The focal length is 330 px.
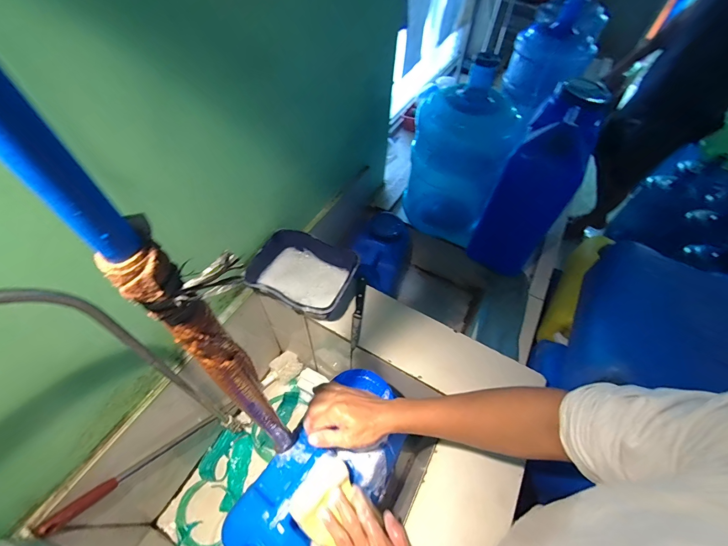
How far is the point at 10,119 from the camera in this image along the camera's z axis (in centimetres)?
11.1

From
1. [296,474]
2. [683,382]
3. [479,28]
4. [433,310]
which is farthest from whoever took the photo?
[479,28]

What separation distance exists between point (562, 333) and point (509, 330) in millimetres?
146

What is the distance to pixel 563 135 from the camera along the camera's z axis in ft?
2.250

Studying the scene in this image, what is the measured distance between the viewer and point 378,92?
0.972m

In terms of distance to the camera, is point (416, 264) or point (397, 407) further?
point (416, 264)

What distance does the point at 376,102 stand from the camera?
989mm

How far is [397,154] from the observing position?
4.413ft

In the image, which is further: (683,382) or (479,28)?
(479,28)

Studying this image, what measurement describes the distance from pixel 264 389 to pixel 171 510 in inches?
13.42

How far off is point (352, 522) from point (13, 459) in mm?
505

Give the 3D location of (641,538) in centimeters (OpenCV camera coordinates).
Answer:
(19.0, 18.2, 22.9)

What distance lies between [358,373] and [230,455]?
0.536 meters

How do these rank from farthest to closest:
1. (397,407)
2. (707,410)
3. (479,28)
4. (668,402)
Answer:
(479,28) → (397,407) → (668,402) → (707,410)

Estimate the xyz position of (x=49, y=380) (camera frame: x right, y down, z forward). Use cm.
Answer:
(-51.6, 17.6, 54.3)

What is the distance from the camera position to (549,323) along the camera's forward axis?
852mm

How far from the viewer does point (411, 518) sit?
0.519 meters

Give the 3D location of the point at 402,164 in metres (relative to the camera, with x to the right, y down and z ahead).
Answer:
(0.148, -0.423, 1.296)

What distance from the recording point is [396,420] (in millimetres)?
474

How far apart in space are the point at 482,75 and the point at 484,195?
36.8 cm

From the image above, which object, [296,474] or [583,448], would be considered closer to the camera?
[583,448]

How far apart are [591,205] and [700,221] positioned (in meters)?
0.542

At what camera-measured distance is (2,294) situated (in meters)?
0.258
